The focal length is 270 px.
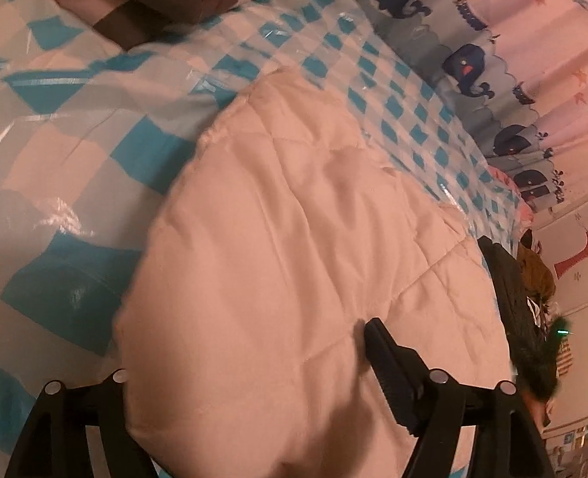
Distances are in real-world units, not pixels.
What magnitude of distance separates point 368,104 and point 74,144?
55.8cm

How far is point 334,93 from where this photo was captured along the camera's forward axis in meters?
0.430

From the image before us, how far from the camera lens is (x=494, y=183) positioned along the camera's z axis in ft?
3.198

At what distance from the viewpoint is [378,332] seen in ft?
0.368

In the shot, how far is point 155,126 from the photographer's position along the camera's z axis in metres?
0.156

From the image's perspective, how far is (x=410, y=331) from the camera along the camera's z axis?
0.141 metres

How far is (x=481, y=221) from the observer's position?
761mm

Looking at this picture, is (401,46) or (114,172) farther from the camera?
(401,46)

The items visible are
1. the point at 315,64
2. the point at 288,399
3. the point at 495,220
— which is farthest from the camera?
the point at 495,220

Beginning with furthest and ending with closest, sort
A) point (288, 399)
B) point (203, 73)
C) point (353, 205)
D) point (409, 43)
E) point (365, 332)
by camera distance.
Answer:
point (409, 43) > point (203, 73) > point (353, 205) > point (365, 332) > point (288, 399)

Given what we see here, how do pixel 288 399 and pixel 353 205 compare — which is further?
pixel 353 205

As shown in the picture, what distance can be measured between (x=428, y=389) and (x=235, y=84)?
0.298 meters

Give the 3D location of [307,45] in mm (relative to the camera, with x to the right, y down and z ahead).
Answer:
(33, -391, 438)

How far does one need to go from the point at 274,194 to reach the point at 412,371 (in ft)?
0.331

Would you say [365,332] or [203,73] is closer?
[365,332]

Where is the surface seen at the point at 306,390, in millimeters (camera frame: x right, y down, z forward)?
(6, 60, 95)

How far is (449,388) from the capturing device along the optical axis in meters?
0.068

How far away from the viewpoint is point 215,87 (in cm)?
21.7

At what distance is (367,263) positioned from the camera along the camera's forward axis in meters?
0.144

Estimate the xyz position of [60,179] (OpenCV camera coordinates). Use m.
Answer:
(-0.116, -0.032, 0.094)

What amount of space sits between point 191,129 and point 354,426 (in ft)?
0.689

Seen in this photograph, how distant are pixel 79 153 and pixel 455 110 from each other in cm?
121.4

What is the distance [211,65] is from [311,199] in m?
0.219
